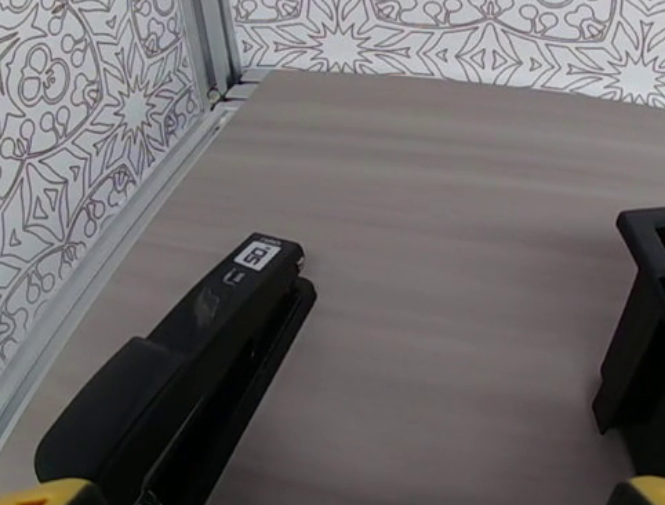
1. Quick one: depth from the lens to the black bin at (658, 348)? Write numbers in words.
six inches
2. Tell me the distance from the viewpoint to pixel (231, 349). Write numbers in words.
eight inches
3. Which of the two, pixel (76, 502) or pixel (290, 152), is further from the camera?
pixel (290, 152)
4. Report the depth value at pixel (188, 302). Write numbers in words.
eight inches
